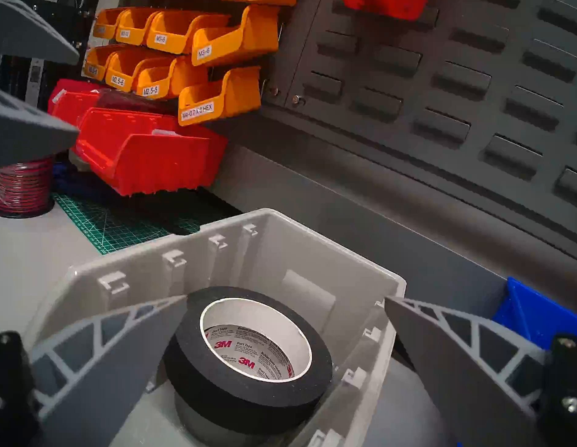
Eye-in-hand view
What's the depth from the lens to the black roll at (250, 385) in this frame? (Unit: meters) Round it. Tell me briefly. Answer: I'd estimate 0.15 meters.
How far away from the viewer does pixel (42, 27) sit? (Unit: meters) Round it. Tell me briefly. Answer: Roughly 0.11 meters.
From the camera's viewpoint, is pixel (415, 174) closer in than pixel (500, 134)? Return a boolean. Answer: False
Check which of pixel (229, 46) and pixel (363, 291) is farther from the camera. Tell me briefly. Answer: Pixel (229, 46), it's more distant.
